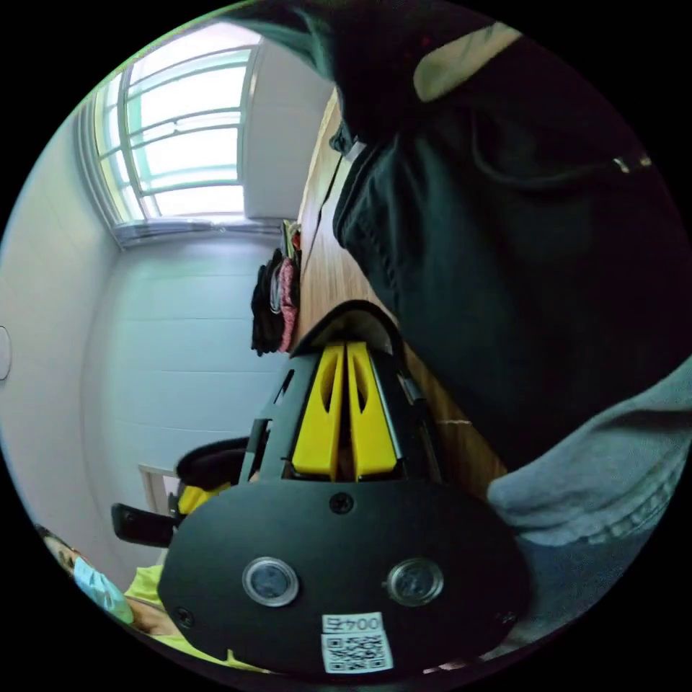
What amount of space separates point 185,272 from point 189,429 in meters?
1.64

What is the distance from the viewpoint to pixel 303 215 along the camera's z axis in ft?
3.06

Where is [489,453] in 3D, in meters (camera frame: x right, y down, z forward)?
(0.072, 0.052, 0.079)

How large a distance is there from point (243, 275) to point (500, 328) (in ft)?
7.73

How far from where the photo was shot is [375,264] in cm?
17.0

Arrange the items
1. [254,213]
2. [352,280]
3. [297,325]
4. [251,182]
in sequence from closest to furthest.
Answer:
[352,280] → [297,325] → [251,182] → [254,213]

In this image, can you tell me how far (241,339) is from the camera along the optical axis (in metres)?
1.76

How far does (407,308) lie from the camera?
12.8cm

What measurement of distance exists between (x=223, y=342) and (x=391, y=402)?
2008 mm

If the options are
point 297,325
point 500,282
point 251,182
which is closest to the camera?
point 500,282

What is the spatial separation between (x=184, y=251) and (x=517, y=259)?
9.358 feet

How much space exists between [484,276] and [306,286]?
0.67m

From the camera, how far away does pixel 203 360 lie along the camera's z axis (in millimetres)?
1585

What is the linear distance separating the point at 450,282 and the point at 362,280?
16.2 centimetres

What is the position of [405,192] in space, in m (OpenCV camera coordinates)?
(0.041, -0.112, 0.113)

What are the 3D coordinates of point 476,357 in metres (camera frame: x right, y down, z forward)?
(0.056, 0.003, 0.077)

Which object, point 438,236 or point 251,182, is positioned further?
point 251,182

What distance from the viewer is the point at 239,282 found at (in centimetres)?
189.7

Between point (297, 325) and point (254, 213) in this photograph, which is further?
point (254, 213)

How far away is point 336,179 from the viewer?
0.34m

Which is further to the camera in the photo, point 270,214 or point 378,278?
point 270,214

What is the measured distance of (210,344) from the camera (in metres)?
1.65

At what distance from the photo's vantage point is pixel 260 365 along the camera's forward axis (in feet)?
5.75
